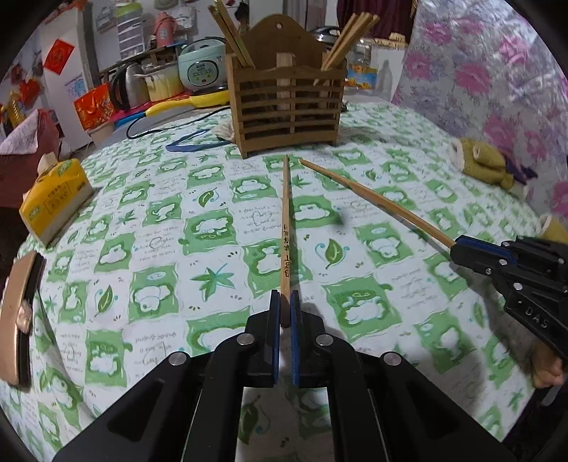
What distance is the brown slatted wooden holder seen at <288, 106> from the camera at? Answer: 23.3 cm
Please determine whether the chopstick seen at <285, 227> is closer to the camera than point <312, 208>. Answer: yes
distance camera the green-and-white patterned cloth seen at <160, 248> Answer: 16.1 cm
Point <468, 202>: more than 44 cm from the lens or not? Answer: no
